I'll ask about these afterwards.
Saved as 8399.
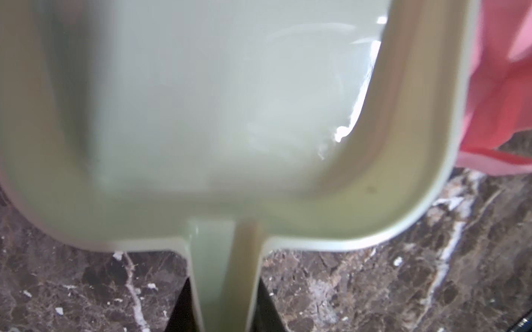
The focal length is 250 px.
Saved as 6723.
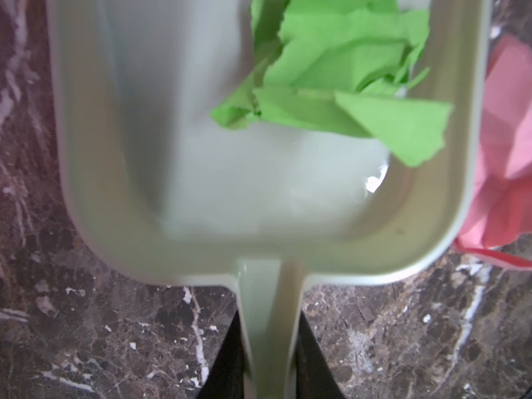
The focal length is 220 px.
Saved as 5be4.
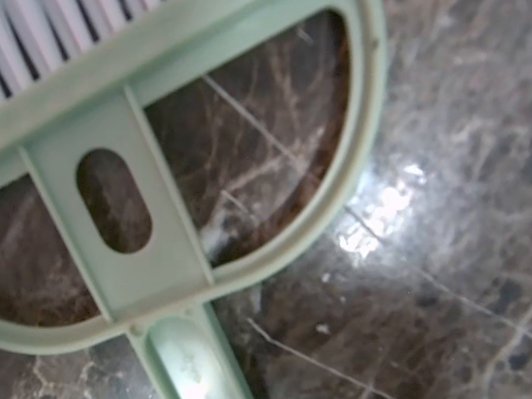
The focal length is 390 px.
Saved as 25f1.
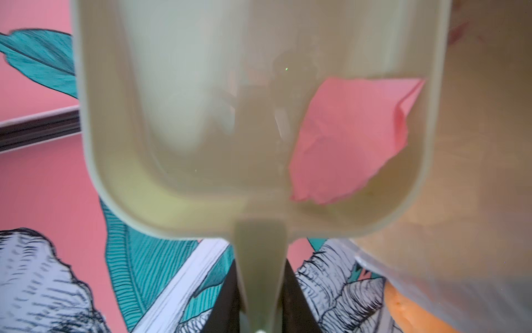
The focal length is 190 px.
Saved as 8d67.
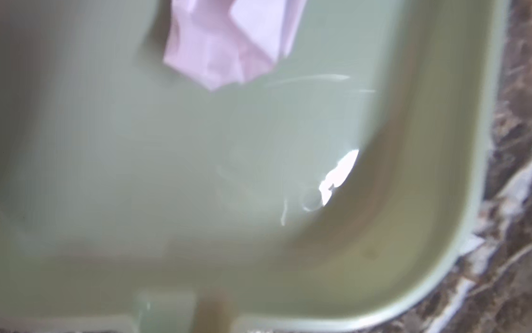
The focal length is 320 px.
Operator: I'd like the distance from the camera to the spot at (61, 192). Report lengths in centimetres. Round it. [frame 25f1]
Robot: 35 cm
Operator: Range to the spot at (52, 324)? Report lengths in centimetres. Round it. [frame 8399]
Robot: 14 cm
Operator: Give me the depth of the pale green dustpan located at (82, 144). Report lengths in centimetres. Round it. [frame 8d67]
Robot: 8 cm
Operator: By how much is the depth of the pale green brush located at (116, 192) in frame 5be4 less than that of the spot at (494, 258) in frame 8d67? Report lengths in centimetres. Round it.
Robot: 5 cm
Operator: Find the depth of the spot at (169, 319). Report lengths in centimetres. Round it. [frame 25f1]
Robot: 31 cm
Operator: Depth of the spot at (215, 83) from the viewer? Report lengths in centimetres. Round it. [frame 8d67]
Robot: 8 cm
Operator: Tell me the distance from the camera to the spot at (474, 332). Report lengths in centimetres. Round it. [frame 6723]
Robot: 14 cm
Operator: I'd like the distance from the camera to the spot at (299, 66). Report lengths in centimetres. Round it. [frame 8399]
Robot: 8 cm
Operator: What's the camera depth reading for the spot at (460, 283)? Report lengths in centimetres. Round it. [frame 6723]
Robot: 13 cm
